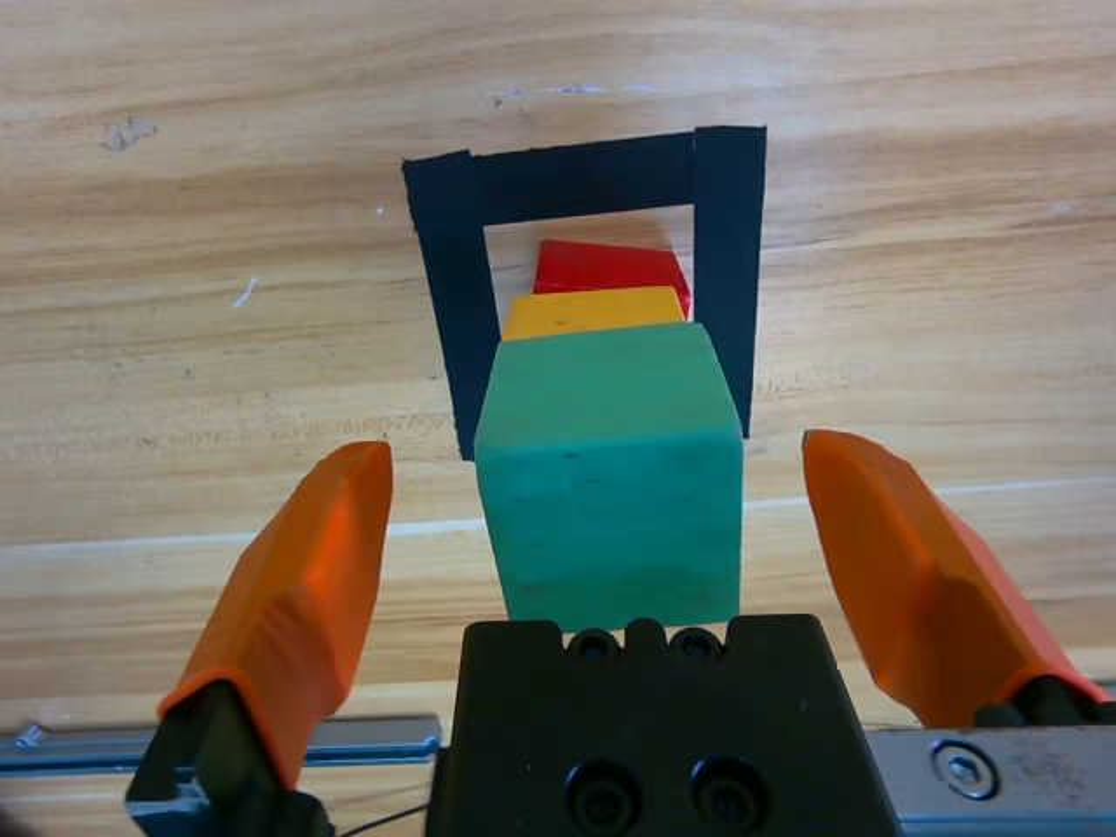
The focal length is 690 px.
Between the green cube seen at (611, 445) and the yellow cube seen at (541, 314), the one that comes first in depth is the green cube.
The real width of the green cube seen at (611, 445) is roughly 4.3 centimetres.
